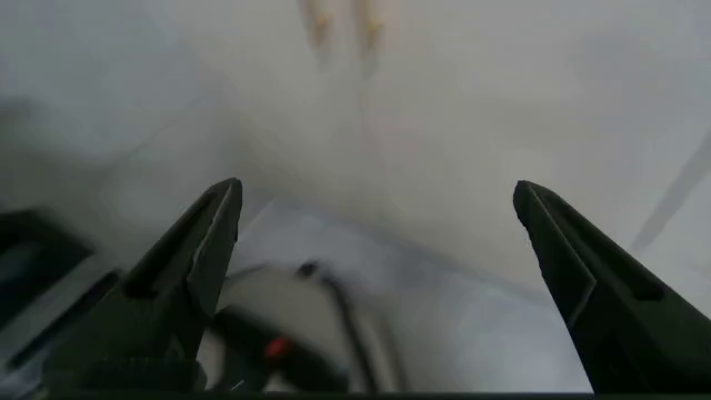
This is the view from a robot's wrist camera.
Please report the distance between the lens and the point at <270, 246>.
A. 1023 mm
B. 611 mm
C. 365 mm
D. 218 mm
A. 1023 mm
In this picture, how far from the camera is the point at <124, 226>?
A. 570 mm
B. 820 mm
B. 820 mm
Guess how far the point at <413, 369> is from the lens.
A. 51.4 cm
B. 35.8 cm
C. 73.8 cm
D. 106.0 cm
C. 73.8 cm
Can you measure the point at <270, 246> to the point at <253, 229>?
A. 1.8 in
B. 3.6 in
B. 3.6 in
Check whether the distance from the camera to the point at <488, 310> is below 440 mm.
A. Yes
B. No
B. No
